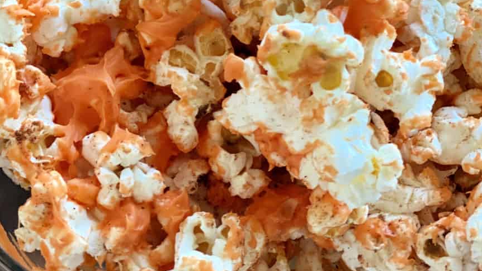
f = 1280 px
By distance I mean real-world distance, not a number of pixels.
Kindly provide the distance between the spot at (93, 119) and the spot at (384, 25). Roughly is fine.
3 in
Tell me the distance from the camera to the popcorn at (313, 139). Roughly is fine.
13 in
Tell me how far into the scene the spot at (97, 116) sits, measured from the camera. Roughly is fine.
14 in
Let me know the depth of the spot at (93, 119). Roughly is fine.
14 in
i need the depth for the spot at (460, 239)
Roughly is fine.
13 in
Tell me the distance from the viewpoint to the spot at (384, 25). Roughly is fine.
13 in
